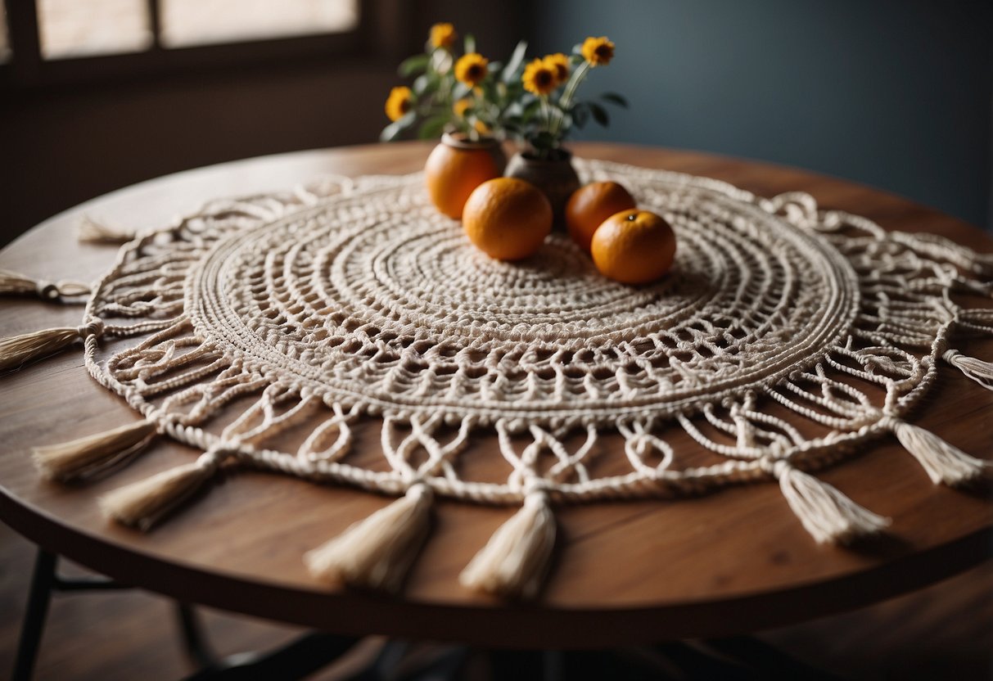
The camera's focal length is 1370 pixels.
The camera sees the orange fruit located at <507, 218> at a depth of 117.4 cm.
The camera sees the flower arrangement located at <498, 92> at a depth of 130.1 cm.
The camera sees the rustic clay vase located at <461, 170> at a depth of 126.6 cm.
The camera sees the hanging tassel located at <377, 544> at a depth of 85.6 cm.
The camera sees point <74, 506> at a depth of 90.1 cm.
